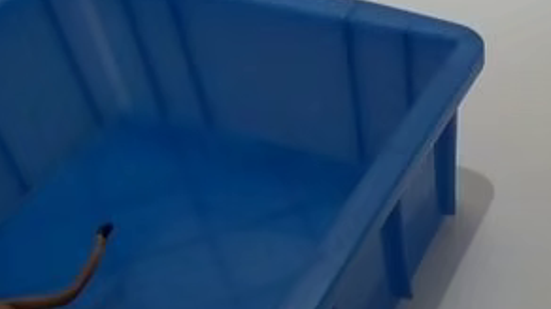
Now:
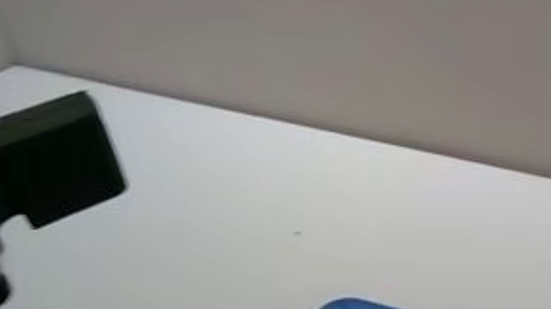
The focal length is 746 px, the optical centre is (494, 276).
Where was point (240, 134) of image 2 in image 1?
out of view
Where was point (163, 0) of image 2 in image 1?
out of view
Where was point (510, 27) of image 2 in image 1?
out of view
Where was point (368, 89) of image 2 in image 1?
out of view
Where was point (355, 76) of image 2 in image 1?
out of view
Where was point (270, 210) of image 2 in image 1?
out of view
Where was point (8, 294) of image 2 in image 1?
out of view
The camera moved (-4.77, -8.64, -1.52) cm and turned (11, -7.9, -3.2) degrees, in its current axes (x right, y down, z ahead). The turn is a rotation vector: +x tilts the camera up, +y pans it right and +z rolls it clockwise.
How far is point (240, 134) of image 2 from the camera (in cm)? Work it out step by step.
Match in image 1: out of view, so can't triangulate
Depth by eye: about 62.8 cm
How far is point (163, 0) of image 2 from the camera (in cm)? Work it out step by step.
Match in image 1: out of view, so can't triangulate
Depth by eye: about 64.8 cm
